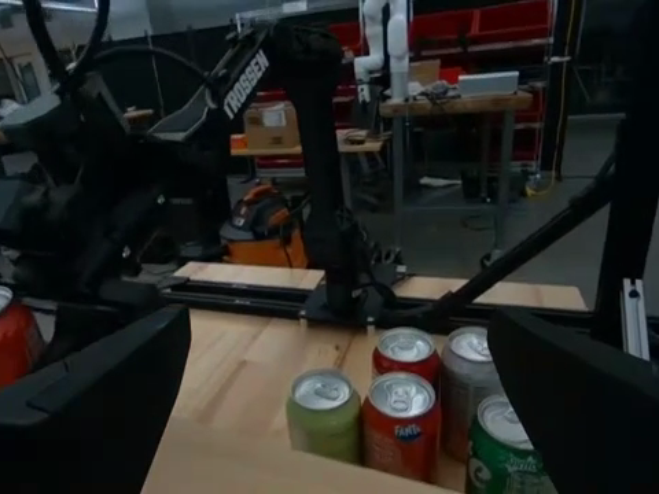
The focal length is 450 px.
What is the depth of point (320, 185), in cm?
60.0
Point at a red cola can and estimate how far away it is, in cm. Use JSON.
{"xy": [405, 354], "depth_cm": 41.2}
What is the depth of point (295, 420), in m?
0.365
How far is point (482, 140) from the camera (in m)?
2.969
